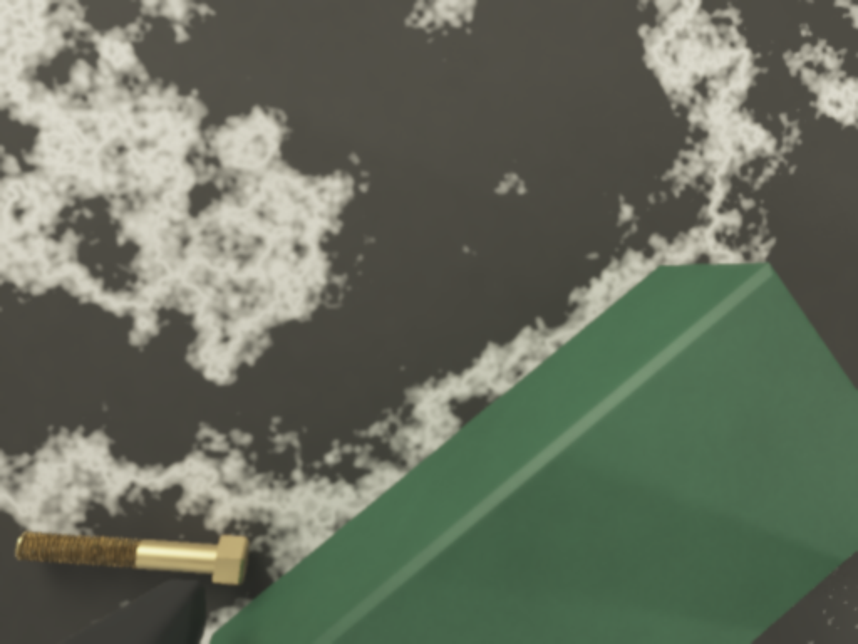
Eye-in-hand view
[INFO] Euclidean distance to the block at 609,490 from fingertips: 2.3 cm.
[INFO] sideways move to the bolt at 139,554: 7.0 cm left.
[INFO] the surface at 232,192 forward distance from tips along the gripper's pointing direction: 2.8 cm.
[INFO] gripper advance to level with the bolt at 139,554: 1.4 cm.
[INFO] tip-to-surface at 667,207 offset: 2.8 cm right, 6.2 cm up and 3.8 cm forward.
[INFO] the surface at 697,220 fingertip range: 7.9 cm.
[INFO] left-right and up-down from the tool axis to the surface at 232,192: 5.5 cm left and 6.5 cm up.
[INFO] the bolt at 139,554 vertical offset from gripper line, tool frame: 0.2 cm up.
